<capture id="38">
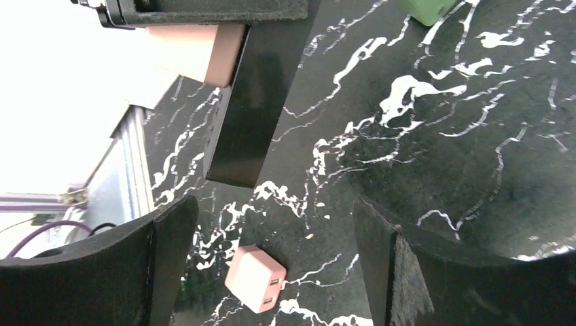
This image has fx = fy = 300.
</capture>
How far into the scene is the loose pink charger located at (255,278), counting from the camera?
approximately 9.8 inches
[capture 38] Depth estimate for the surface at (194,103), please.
approximately 15.6 inches
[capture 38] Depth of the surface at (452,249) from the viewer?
approximately 3.0 inches
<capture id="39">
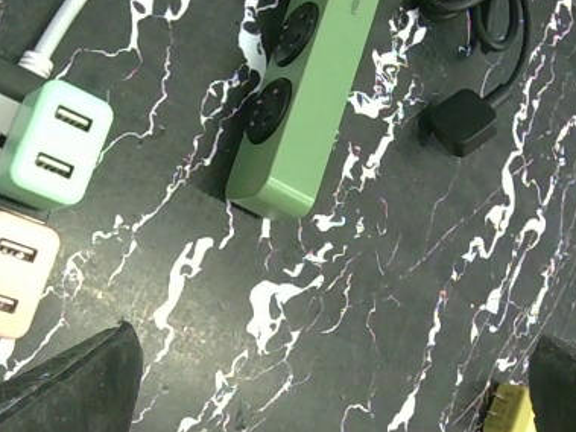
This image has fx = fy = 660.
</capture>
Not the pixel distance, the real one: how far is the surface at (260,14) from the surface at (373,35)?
approximately 3.1 inches
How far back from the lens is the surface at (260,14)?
approximately 14.4 inches
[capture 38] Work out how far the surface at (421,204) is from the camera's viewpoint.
approximately 7.7 inches
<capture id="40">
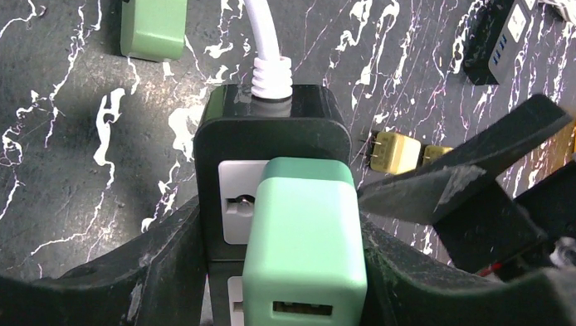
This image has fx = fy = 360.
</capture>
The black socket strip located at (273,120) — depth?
approximately 4.0 inches
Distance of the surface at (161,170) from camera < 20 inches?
yes
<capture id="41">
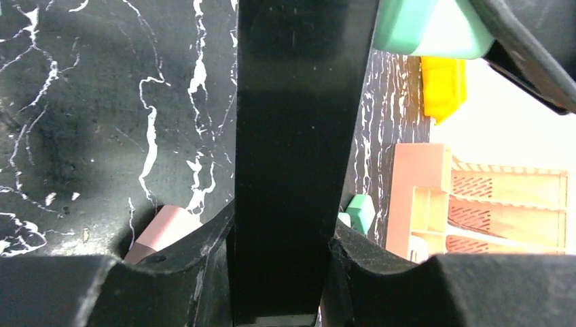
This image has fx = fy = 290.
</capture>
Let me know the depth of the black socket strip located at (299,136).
approximately 3.2 inches
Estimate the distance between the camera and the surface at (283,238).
approximately 3.8 inches
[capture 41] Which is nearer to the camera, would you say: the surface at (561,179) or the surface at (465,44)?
the surface at (465,44)
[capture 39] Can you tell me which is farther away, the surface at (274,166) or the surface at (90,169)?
the surface at (274,166)
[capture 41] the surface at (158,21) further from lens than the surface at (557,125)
no
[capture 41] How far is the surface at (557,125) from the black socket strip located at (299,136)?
approximately 33.7 inches
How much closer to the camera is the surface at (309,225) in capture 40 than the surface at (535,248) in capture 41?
22.3 inches
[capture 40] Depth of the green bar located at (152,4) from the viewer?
approximately 7.5 inches
